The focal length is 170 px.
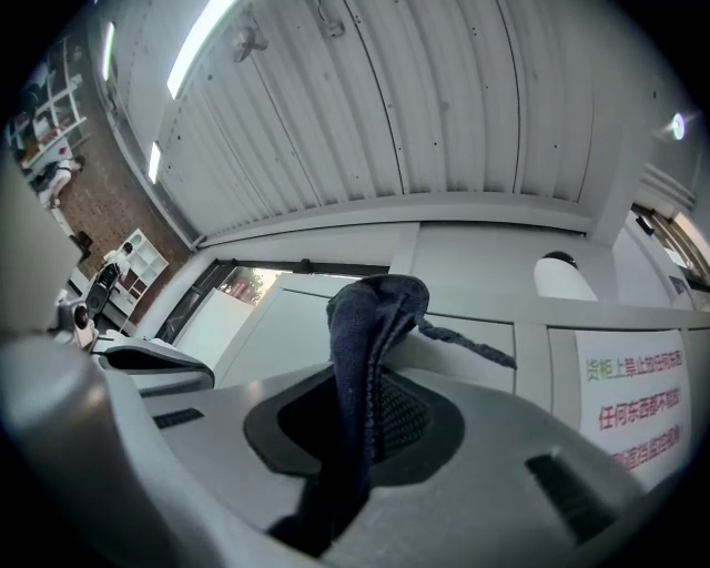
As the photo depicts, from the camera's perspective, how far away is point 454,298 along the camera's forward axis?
13.7cm

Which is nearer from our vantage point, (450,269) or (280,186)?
(450,269)

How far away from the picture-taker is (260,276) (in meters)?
1.859

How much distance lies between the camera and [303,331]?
0.543 feet

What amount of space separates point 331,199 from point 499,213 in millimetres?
1220

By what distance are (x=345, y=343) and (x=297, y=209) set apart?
172.5 centimetres

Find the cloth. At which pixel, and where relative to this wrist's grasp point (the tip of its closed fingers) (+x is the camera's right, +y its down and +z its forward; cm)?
(372, 333), offset (1.6, -2.2, -1.2)

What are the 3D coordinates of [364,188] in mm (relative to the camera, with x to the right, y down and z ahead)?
(57, -673, 1158)

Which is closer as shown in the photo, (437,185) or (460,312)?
(460,312)

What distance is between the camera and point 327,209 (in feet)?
4.310

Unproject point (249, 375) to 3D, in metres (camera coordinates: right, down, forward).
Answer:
(-0.115, 0.104, 0.148)

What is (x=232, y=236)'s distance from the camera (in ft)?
6.825

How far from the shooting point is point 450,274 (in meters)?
0.696

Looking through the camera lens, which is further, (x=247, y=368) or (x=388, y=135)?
(x=388, y=135)

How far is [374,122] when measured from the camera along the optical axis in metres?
0.784

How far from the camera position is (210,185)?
5.564ft

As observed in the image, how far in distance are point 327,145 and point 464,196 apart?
0.955 m

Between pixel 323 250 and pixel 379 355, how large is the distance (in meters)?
1.371
